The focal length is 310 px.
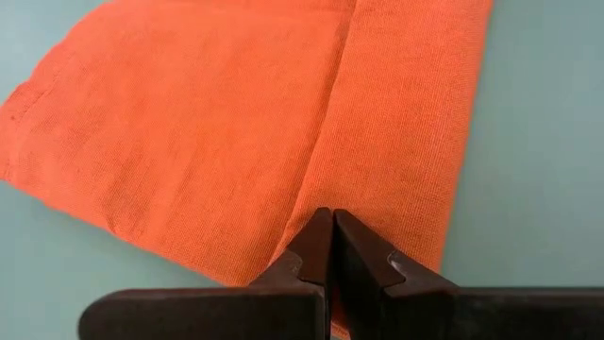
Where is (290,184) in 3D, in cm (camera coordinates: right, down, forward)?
(-0.6, 0.5, 12.4)

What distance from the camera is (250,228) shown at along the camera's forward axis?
0.121 meters

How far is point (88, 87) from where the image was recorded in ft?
0.516

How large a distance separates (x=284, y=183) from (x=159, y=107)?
7.6 centimetres

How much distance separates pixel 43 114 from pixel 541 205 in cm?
22.6

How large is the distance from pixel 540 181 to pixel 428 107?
0.046 m

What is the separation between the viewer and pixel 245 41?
148 millimetres

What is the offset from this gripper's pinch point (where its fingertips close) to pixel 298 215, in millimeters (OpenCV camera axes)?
(-12, -3, 8)

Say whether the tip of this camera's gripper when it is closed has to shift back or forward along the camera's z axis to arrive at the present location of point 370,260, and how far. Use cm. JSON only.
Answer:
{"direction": "back", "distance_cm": 4.0}

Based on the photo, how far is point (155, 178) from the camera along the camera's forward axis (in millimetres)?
137

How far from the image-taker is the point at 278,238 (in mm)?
119

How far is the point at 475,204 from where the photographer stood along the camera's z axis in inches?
4.24

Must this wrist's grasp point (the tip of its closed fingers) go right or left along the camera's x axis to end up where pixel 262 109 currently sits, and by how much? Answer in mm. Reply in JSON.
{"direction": "left", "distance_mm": 29}

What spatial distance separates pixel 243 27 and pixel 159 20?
0.169 feet

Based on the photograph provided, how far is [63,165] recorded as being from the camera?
5.75 inches

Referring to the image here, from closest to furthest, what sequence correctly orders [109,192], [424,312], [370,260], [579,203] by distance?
[424,312], [370,260], [579,203], [109,192]

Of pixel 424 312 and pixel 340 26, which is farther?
pixel 340 26

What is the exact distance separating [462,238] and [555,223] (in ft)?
0.097

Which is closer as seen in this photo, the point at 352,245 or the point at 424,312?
the point at 424,312

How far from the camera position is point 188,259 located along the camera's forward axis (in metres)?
0.123

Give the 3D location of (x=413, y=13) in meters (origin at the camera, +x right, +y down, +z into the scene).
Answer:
(0.047, -0.069, 0.132)

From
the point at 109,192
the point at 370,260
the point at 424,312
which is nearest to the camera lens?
the point at 424,312

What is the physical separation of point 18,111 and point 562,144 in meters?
0.248

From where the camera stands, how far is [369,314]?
0.068 meters

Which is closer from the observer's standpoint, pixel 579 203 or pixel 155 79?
pixel 579 203

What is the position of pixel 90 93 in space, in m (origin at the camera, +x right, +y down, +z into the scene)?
(-0.111, -0.041, 0.156)

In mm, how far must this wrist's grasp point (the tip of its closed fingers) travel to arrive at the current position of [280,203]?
24
